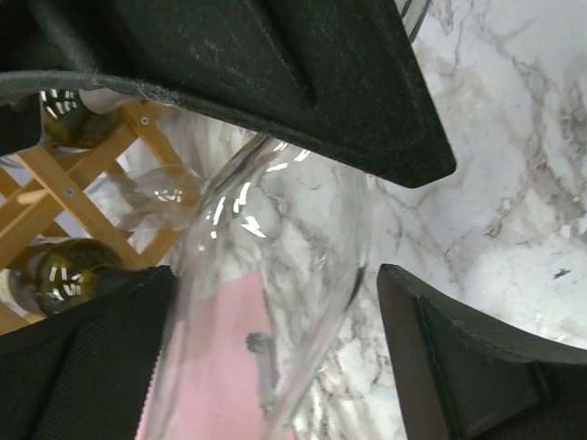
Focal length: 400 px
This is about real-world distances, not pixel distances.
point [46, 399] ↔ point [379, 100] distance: 3.4 inches
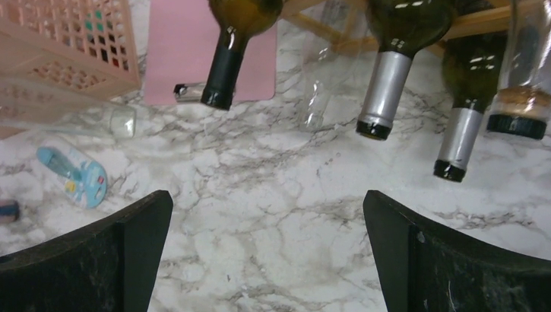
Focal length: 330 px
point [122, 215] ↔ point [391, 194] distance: 14.0 inches
